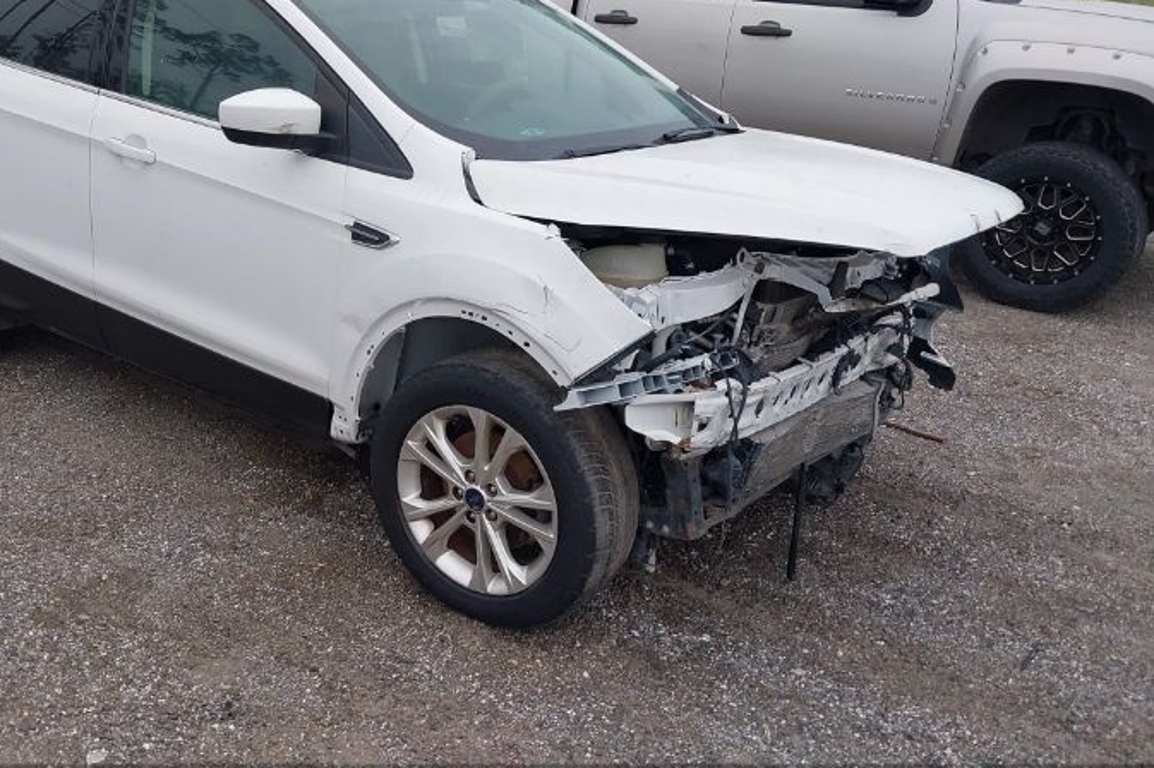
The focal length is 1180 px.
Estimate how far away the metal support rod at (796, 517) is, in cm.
335.5
